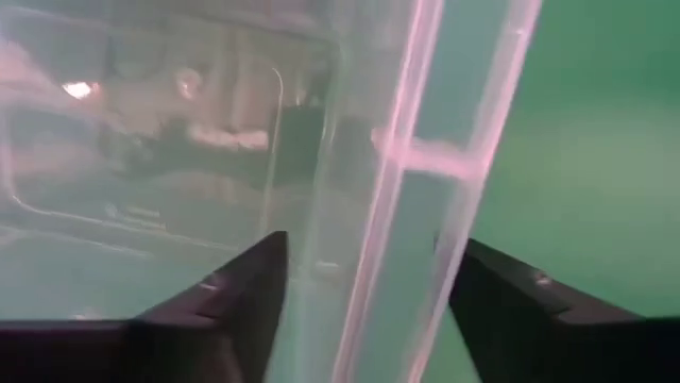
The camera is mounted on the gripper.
the point at 389,261 distance from lens - 208 millimetres
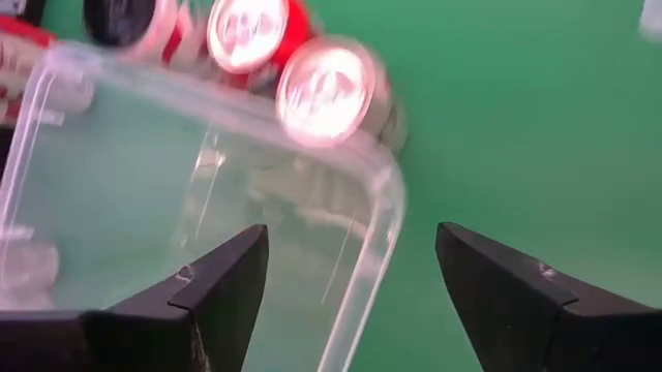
the point at 253,70 distance from lens - 204 millimetres
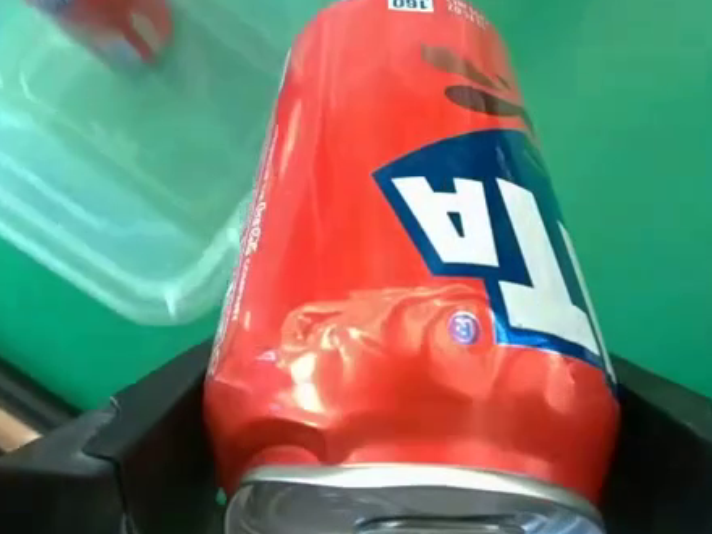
the point at 495,466 distance from lens - 64 millimetres
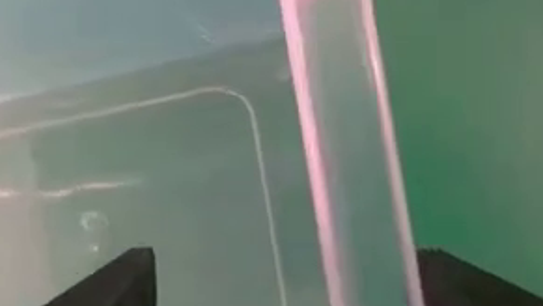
the point at 224,75 distance from lens - 238 millimetres
